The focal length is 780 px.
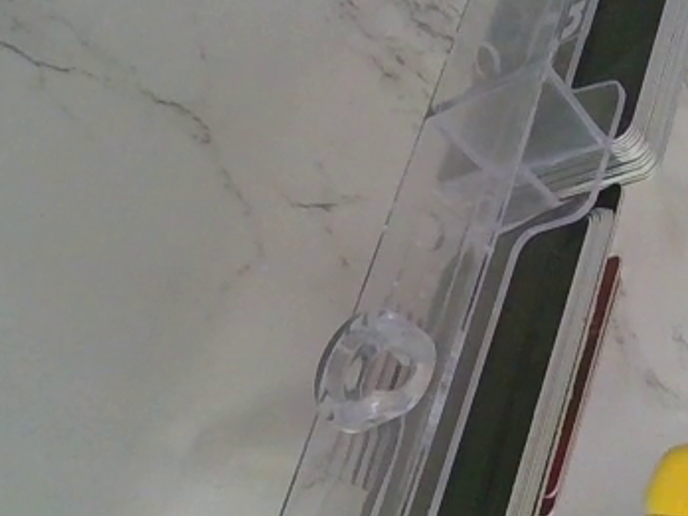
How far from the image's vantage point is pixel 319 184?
209 mm

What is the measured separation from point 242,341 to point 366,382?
62 millimetres

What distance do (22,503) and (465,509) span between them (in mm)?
92

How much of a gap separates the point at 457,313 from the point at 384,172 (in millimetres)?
92

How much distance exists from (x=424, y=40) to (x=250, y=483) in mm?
136

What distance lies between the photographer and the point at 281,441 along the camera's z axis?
0.654 feet

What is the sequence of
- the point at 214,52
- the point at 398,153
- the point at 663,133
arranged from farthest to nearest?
the point at 398,153 > the point at 214,52 > the point at 663,133

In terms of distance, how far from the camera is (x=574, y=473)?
0.908 feet

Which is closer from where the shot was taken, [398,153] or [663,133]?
[663,133]

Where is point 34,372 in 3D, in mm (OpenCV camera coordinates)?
(-62, 24, 164)

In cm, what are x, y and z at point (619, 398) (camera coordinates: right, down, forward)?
(11.0, 5.6, 29.7)

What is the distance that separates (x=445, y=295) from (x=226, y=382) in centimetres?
7.1

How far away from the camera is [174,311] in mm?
183

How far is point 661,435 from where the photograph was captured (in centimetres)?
31.6

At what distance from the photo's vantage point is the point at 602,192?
0.442 feet

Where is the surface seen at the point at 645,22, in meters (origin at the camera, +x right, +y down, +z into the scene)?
(0.053, -0.042, 0.134)

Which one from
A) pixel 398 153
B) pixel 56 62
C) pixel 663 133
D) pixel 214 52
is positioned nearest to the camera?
pixel 663 133

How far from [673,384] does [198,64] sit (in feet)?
0.800

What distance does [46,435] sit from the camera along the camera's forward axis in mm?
165

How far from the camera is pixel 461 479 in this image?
12.7cm

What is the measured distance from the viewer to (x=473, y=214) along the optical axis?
146 mm

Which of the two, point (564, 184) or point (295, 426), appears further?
point (295, 426)

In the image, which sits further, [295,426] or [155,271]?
[295,426]
